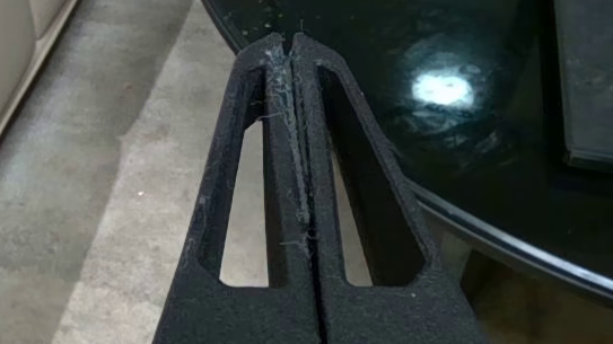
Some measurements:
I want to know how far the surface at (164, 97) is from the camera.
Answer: 1114 millimetres
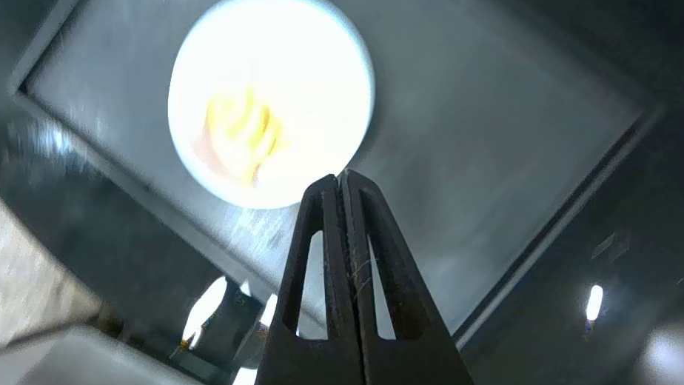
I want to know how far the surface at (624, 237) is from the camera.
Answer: 339 millimetres
